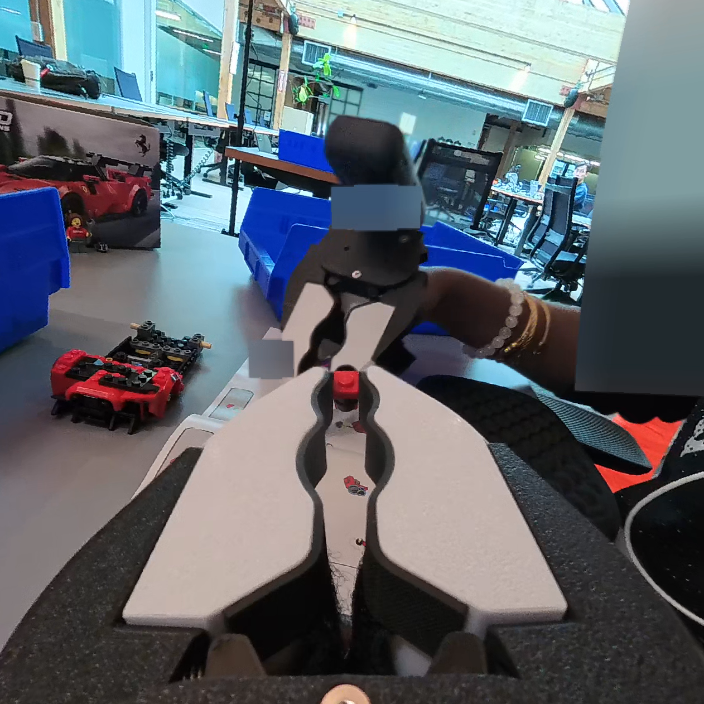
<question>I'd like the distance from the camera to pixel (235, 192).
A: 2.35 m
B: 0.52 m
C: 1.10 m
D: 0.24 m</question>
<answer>A</answer>
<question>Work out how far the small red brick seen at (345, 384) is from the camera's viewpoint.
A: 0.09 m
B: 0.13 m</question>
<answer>B</answer>
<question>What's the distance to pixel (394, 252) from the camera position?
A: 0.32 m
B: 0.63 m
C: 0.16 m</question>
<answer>A</answer>
